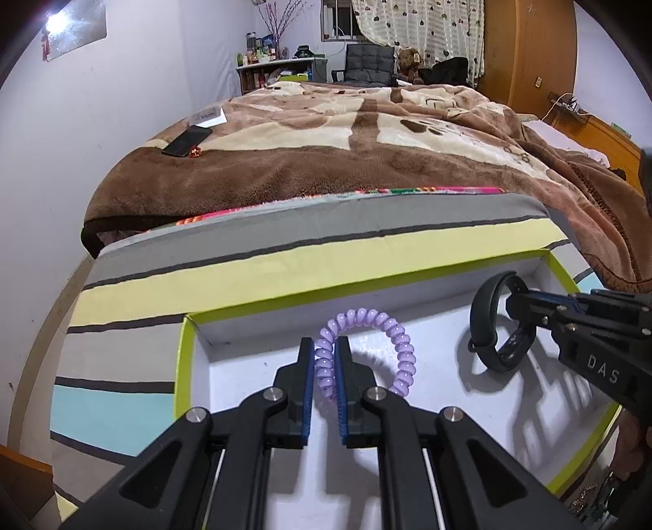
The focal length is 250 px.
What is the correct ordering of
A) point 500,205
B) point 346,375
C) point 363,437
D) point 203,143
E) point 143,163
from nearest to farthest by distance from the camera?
point 363,437, point 346,375, point 500,205, point 143,163, point 203,143

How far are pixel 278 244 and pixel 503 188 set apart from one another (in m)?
0.491

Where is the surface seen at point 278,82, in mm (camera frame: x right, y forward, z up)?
(-252, 1084, 1120)

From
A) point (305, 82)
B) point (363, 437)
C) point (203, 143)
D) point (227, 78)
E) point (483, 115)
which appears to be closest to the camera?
point (363, 437)

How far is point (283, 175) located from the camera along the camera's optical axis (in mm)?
386

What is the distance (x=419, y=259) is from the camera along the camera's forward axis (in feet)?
0.612

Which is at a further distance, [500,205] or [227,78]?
[227,78]

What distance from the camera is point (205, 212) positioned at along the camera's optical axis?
39.8 cm

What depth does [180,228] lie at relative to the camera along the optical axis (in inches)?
8.51

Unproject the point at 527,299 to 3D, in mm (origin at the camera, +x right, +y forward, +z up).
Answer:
(131, 121, -12)

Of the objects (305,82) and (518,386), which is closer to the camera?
(518,386)

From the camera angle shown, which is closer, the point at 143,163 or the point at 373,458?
the point at 373,458

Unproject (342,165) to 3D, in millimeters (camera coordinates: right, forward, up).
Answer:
(35, 401, 198)

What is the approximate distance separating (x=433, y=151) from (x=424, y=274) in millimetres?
516

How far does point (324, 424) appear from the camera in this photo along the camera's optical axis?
11.3 cm

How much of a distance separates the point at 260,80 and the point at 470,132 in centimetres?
206.3

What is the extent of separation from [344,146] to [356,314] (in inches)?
18.74

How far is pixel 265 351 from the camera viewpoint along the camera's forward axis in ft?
0.462

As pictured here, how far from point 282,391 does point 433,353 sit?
100 mm

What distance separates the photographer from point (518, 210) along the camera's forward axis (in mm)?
235

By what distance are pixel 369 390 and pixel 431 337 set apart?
0.272ft

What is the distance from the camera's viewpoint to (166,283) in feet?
0.578

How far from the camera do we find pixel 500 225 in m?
0.218
